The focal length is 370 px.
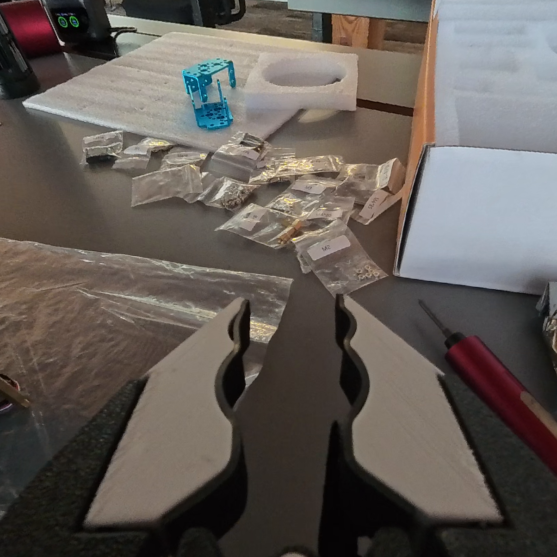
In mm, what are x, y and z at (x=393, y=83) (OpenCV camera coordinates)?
(137, -221, 475)

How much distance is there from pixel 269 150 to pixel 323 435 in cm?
28.3

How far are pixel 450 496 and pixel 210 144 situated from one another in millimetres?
382

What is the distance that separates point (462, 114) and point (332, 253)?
0.419 ft

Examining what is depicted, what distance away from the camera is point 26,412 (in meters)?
0.195

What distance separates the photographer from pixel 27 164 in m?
0.397

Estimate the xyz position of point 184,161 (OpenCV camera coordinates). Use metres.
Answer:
(-0.085, -0.103, 0.371)

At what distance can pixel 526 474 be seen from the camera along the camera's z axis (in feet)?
0.203

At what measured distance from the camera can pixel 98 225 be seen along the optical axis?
0.314 meters

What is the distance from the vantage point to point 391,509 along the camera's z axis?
5.9 centimetres

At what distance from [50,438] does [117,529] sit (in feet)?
0.523

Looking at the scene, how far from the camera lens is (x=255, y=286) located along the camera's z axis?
9.84 inches

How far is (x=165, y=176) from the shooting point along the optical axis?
1.156ft

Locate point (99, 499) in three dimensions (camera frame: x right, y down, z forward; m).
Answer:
(-0.031, 0.039, 0.062)

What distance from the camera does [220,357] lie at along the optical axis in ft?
0.323

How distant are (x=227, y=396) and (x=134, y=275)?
0.195 meters

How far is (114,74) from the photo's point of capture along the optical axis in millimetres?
543
